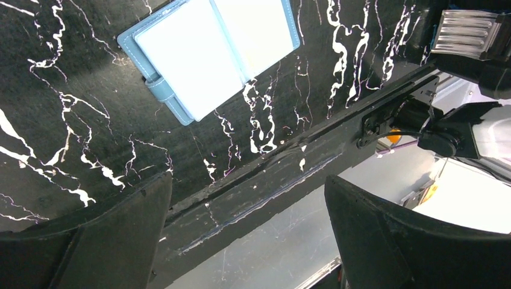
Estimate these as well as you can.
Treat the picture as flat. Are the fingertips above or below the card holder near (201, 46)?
below
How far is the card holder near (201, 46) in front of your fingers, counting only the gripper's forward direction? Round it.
13 cm
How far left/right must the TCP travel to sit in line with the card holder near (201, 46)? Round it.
left: 4 cm
